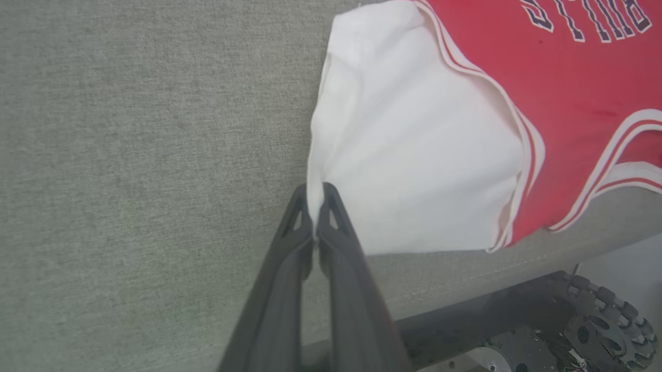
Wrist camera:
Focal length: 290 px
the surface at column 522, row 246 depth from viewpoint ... 20.5 centimetres
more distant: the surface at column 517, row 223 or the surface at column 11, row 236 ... The surface at column 517, row 223
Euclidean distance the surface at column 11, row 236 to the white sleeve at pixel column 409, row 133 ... 21.0 centimetres
